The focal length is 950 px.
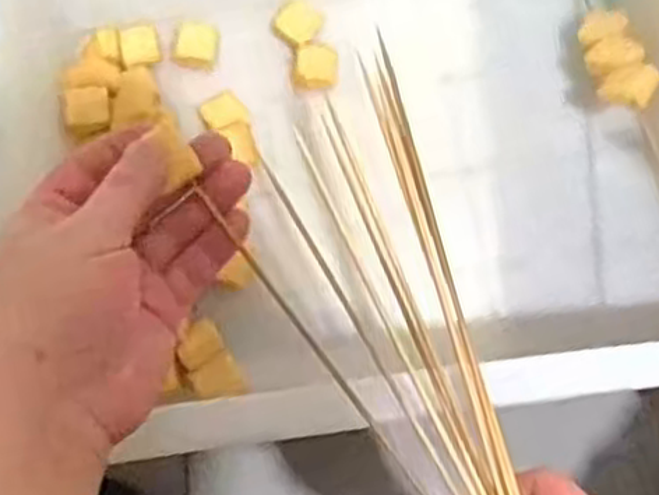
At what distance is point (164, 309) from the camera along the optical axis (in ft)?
1.292

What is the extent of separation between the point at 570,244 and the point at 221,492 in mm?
382

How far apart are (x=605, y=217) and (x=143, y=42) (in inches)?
11.86

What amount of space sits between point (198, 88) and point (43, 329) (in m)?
0.286

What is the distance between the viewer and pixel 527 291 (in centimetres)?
54.4

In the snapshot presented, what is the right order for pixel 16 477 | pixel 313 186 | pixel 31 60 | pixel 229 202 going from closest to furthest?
pixel 16 477 < pixel 229 202 < pixel 31 60 < pixel 313 186

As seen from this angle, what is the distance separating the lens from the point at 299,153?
58.4cm

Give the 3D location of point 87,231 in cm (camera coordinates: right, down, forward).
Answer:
(-8.9, -0.6, 35.1)

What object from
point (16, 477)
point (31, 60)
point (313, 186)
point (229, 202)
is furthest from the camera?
point (313, 186)

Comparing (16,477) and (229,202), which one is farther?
(229,202)

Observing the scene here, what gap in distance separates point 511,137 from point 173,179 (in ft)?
0.851

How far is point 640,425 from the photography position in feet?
2.705

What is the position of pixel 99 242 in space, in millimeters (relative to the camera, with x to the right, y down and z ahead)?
(-85, -2, 352)

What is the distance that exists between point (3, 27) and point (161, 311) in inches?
7.37

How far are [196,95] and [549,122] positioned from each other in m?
0.219

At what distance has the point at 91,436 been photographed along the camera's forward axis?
0.338m

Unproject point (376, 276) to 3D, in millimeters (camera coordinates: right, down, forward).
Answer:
(28, 16, 567)

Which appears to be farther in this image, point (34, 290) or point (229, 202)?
point (229, 202)

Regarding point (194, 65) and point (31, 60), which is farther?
point (194, 65)

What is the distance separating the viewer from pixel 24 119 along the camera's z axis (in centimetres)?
49.6

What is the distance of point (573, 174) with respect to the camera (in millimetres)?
575

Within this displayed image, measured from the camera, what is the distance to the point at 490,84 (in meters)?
0.578

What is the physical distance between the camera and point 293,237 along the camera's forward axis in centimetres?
55.7
